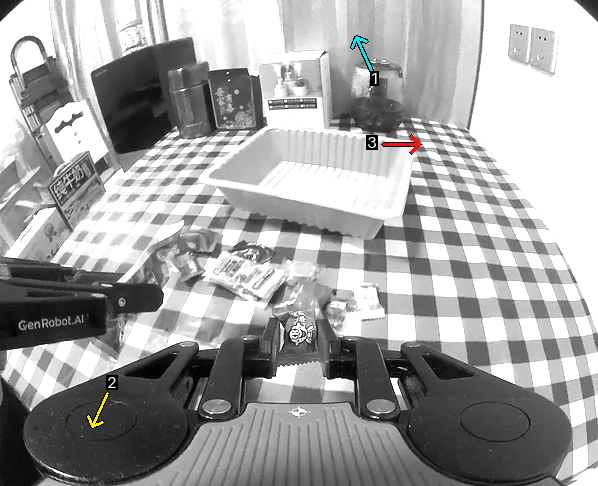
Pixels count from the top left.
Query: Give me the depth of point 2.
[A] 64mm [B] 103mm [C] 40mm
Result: C
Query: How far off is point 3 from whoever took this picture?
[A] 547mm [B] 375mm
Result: A
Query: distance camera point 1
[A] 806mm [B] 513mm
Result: B
